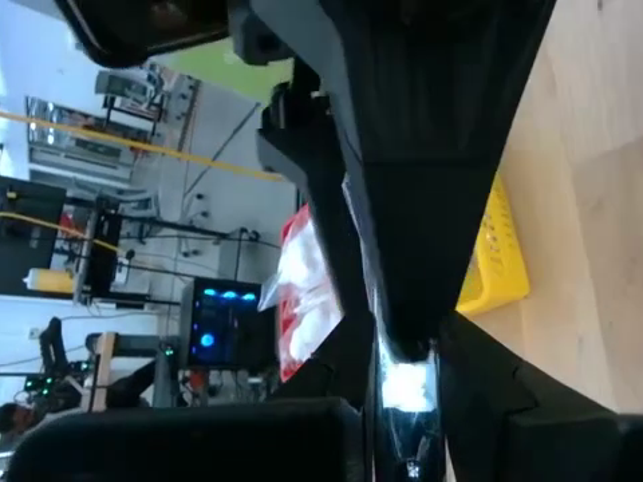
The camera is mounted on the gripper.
the spot at (596, 344) depth (meters) ... 0.21
depth at the spot at (102, 402) (meters) ... 2.28
measured depth of the spot at (85, 233) (meters) ... 2.58
closest between the spot at (417, 147) and the spot at (567, 251) ... spot at (417, 147)
sensor-to-spot at (229, 335) distance (meters) ... 2.48
